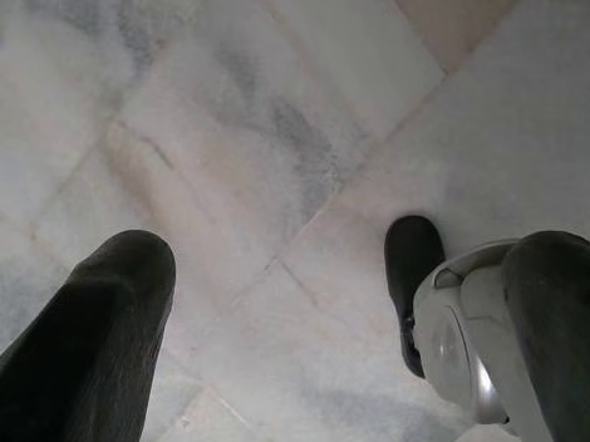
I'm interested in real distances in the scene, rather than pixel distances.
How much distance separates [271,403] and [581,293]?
61.1cm

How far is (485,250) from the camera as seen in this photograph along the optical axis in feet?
0.870

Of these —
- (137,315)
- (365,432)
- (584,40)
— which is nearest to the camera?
(137,315)

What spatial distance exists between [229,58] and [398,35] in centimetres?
20.7

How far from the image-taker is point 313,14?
60.8cm

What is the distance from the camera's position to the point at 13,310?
680 millimetres

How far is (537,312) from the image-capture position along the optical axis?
0.087 meters

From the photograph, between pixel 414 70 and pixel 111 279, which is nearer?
pixel 111 279

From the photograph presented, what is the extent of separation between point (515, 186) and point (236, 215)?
0.333 metres

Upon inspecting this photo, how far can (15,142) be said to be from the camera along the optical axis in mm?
661

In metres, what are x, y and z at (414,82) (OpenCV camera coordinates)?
(0.139, -0.161, 0.586)

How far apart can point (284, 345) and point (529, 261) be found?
563 millimetres

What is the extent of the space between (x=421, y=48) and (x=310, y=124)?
15.5 centimetres

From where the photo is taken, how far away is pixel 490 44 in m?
0.573

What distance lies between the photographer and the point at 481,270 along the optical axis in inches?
10.00

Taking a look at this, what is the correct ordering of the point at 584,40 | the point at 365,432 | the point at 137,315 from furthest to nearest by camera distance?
the point at 365,432
the point at 584,40
the point at 137,315

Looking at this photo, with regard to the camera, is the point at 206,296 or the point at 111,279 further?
the point at 206,296

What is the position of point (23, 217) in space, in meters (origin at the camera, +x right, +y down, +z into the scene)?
(-0.358, -0.004, 0.668)

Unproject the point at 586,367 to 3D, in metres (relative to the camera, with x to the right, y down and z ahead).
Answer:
(0.042, 0.021, 0.071)

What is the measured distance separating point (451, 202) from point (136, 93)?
1.337 ft

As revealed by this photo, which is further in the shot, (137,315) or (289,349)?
(289,349)

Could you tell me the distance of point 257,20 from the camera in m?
0.618

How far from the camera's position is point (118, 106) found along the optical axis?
637 millimetres
